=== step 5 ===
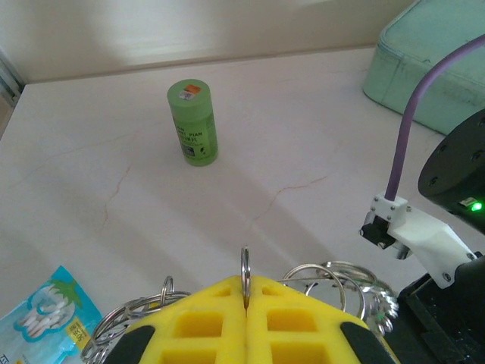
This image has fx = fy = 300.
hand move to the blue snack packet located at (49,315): Left by 7 inches, down by 7 inches, forward by 5 inches.
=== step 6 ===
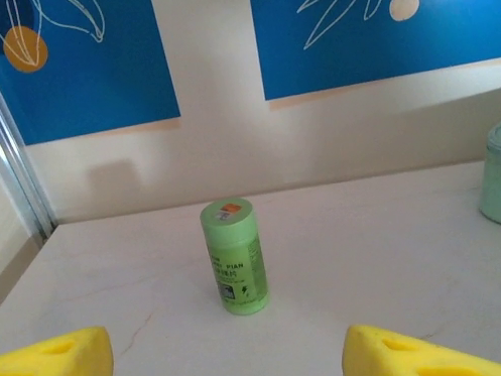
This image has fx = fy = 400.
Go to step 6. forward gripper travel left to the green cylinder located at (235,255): 9 inches.
